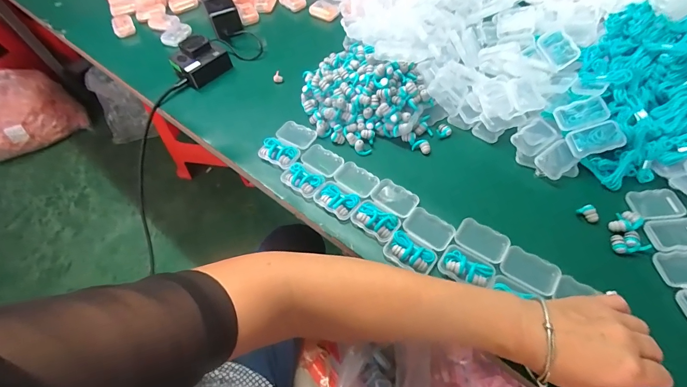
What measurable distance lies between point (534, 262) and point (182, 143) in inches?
48.88

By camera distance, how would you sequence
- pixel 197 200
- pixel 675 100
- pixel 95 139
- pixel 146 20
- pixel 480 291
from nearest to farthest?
pixel 480 291
pixel 675 100
pixel 146 20
pixel 197 200
pixel 95 139

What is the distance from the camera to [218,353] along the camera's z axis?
0.235 meters

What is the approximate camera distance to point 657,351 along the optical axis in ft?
0.912

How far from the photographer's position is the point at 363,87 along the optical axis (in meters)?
0.468

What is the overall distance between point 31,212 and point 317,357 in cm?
150.6

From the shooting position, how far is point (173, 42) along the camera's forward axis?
0.658m

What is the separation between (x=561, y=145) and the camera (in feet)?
1.425

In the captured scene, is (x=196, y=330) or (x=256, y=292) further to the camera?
(x=256, y=292)

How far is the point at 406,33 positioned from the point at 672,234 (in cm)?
42.5

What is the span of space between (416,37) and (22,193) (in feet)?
5.804

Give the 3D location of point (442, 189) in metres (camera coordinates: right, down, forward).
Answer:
(0.137, -0.006, 0.470)

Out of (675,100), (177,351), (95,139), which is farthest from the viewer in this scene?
(95,139)

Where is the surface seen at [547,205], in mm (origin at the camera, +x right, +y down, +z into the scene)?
(255, 14, 427)

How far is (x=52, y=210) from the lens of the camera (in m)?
1.411

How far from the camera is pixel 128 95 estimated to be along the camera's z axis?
5.312ft

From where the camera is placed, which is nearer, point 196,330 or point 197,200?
point 196,330

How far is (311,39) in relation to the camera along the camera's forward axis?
2.027 feet

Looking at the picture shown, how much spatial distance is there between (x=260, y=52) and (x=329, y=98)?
0.684ft

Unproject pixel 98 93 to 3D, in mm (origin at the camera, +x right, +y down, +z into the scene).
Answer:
(-1189, -487, 1664)

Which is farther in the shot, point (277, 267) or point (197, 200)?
point (197, 200)

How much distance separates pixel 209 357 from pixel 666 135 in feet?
1.771

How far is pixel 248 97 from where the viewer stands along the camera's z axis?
561 mm
